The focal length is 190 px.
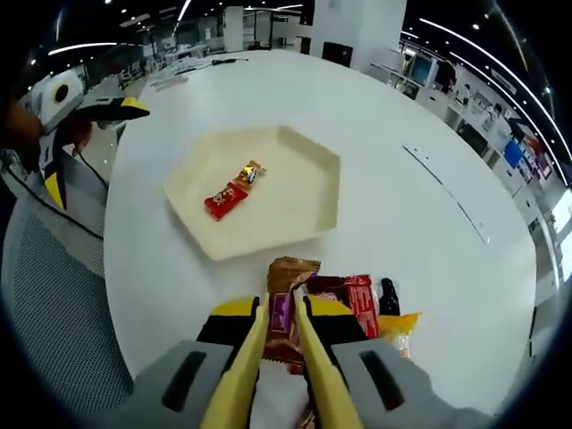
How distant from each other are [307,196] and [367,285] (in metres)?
0.12

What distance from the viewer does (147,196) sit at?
22.2 cm

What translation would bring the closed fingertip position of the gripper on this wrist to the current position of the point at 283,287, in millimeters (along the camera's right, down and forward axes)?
(-11, -4, 1)

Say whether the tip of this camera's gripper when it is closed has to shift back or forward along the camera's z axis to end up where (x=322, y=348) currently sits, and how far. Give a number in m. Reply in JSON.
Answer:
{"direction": "back", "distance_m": 0.071}

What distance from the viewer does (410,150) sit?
338 millimetres

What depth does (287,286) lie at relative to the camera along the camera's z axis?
0.13m

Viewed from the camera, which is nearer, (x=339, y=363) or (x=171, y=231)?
(x=339, y=363)

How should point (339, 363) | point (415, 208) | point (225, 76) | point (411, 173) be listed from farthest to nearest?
point (225, 76), point (411, 173), point (415, 208), point (339, 363)

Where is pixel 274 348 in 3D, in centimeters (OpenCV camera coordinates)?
(-0.6, 8.7, 10.1)

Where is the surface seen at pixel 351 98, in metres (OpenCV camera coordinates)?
(0.210, -0.361, 0.478)

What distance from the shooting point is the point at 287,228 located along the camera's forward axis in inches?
7.94

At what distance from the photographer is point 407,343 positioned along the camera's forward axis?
0.12 metres

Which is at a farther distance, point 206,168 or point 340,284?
point 206,168

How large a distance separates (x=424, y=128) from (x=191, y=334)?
2.458 feet

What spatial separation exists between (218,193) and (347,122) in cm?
32.3

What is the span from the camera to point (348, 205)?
23.4 cm

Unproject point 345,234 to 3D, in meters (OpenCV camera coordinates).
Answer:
(0.071, 0.022, 0.209)

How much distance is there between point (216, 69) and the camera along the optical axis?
0.68m

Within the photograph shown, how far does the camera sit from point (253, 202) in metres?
0.22

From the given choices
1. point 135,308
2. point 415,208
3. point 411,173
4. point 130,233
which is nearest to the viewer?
point 135,308

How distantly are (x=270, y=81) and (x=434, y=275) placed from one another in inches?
26.28

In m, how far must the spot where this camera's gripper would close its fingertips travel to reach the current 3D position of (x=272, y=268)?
0.03

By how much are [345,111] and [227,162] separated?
1.105 feet

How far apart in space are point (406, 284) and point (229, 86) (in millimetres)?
663

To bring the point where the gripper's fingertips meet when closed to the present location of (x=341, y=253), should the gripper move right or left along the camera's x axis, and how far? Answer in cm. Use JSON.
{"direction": "right", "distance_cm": 5.2}

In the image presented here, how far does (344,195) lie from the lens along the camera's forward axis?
242mm

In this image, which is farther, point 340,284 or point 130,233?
point 130,233
